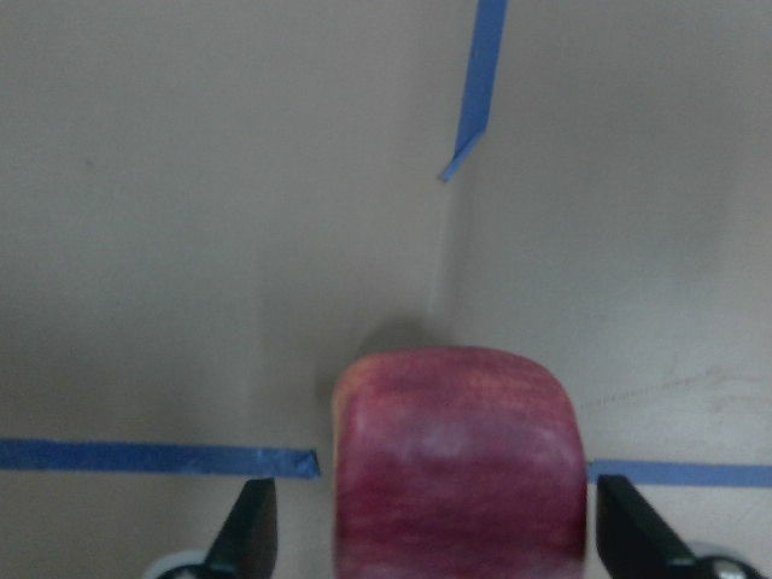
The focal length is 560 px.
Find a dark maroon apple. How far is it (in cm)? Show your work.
Location: (462, 479)
Endpoints: (335, 463), (584, 463)
Span in pixels = 584 - 335 = 249 px
True span ≈ 6.6 cm
Depth = focal length * true span / span in pixels = 560 * 6.6 / 249 = 14.8 cm
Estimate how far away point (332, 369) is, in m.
0.19
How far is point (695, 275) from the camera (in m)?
0.21
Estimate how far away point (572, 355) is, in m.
0.21
